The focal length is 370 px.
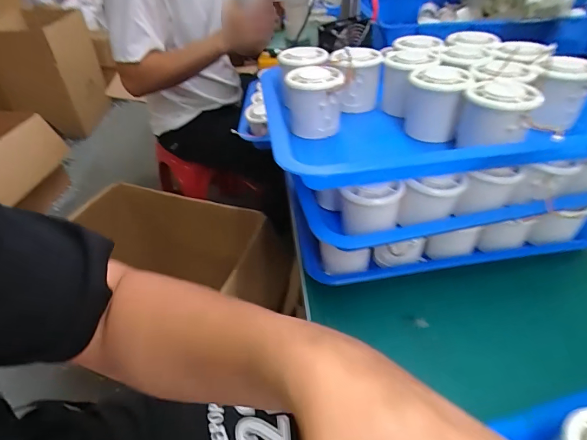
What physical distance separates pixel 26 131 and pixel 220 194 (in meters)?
0.972

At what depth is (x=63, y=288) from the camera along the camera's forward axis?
238 millimetres

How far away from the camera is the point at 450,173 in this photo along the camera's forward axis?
12.68 inches

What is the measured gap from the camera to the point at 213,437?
439mm

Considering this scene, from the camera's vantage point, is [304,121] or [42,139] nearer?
[304,121]

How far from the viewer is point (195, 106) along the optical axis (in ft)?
3.447

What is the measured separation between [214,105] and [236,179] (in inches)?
9.00

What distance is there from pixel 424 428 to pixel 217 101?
1.076 m

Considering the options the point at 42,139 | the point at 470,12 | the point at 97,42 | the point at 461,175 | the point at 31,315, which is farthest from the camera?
the point at 97,42

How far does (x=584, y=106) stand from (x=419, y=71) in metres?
0.163

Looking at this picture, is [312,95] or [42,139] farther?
[42,139]

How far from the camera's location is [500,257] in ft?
1.243

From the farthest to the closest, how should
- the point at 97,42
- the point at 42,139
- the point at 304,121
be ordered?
the point at 97,42 > the point at 42,139 > the point at 304,121

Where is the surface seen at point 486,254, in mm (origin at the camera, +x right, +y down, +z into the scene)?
(200, 35, 380)

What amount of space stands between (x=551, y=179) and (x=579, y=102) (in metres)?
0.085

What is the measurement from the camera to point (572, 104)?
1.145 feet

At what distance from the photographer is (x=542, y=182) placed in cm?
34.1

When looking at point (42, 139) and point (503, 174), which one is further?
point (42, 139)

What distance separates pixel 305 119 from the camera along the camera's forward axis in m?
0.370

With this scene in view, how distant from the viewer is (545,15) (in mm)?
901

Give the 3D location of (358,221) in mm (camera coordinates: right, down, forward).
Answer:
(60, 2, 341)

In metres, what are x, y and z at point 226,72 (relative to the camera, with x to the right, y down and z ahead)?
(-0.202, -0.443, 1.102)

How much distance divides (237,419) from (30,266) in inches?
13.11
